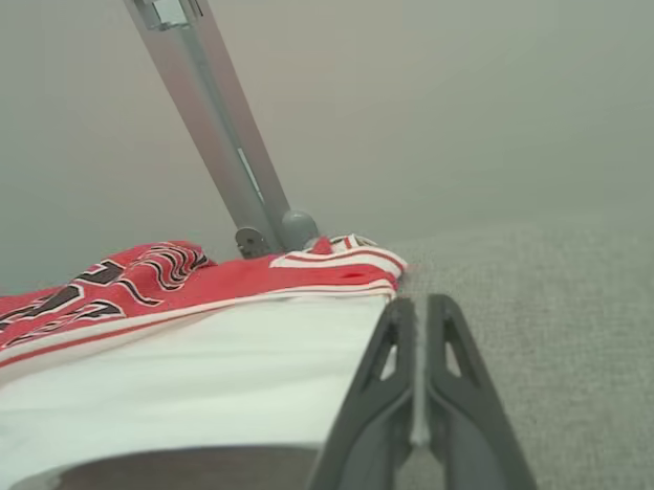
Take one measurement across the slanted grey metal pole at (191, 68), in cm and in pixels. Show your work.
Physical size ≈ 7.8 cm
Opposite edges: (162, 82), (227, 52)
Size in the image = √((227 − 162)² + (82 − 52)²) = 72 px
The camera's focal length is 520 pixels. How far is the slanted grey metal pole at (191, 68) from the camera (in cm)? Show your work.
Depth = focal length × physical size ÷ size in the image = 520 × 7.8 ÷ 72 = 56.3 cm
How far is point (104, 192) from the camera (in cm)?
63.0
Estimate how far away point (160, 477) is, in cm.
18.4
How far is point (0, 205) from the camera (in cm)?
64.9
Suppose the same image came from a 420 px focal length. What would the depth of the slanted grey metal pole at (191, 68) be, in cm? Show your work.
Depth = focal length × physical size ÷ size in the image = 420 × 7.8 ÷ 72 = 45.5 cm
